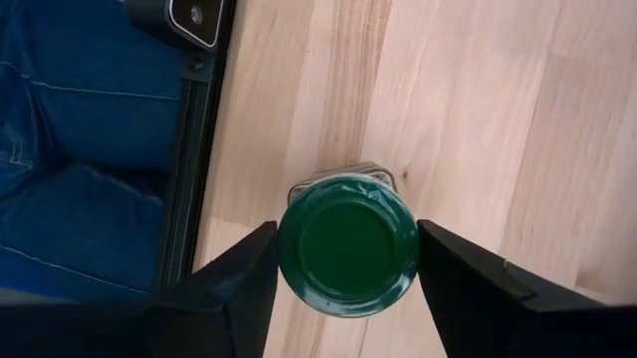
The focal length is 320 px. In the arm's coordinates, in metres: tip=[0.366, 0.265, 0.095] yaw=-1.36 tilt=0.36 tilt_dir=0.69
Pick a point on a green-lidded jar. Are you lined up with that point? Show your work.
Green-lidded jar: at (348, 232)
Where the gripper would land: (350, 234)
Gap right in the picture ≈ 0.001 m
Gap up in the picture ≈ 0.004 m
Picture right, in the arm's axes = (cos(yaw), sin(yaw)) = (cos(-1.36), sin(-1.36)) = (0.209, -0.978)
Picture up, in the arm's axes = (-sin(yaw), cos(yaw)) = (0.978, 0.209)
Move = gap right * picture right + gap up * picture up = 0.001 * (0.209, -0.978) + 0.004 * (0.978, 0.209) = (0.004, 0.000) m
Target = tip + move = (0.366, 0.265) + (0.004, 0.000) = (0.370, 0.265) m
Distance to move = sqrt(0.004^2 + 0.000^2) = 0.004 m
Lined up (within 0.02 m)? 0.004 < 0.02, so yes
